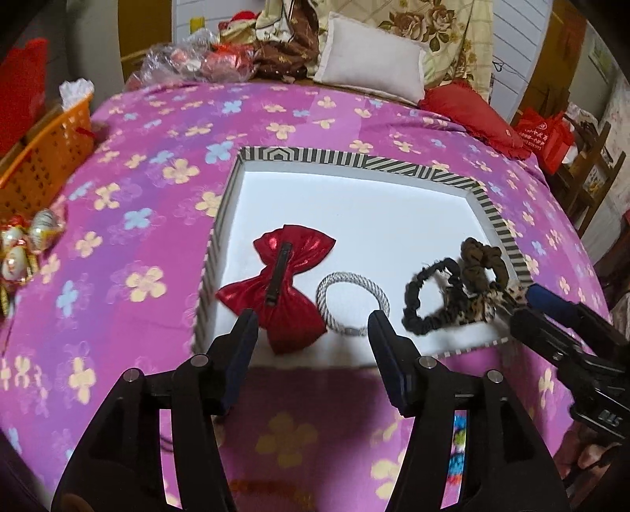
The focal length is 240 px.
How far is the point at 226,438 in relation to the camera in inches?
4.91

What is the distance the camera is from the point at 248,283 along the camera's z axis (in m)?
0.179

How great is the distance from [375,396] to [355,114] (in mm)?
464

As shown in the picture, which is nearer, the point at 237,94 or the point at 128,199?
the point at 128,199

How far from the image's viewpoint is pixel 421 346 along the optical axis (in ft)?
0.588

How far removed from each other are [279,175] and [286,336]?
7.54 inches

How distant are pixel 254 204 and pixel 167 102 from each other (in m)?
0.470

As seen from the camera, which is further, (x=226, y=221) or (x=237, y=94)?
(x=237, y=94)

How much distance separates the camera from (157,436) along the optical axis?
0.171ft

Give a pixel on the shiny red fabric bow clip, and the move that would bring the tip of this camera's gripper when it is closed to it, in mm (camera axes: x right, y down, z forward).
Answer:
[288, 274], offset (-17, -22, 54)

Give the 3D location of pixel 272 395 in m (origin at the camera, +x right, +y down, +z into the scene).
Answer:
(-0.027, 0.096, 0.149)

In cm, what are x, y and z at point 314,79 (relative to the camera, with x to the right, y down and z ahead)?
(0.8, -60.9, 66.6)

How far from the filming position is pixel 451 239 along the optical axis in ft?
0.840

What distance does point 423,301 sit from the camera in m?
0.205

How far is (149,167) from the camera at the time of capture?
0.873 feet

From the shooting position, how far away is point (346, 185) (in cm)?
28.0

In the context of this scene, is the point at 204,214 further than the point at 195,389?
Yes

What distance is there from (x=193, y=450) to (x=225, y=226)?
0.188 m
